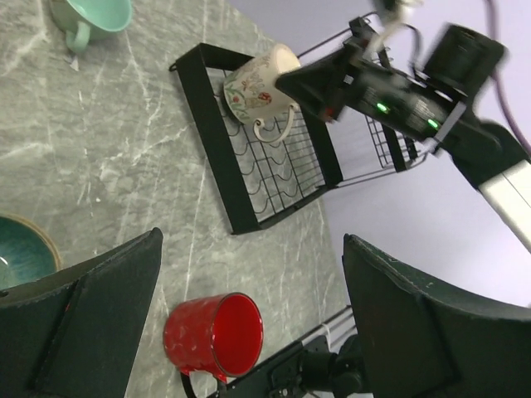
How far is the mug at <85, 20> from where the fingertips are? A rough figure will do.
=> 0.33 metres
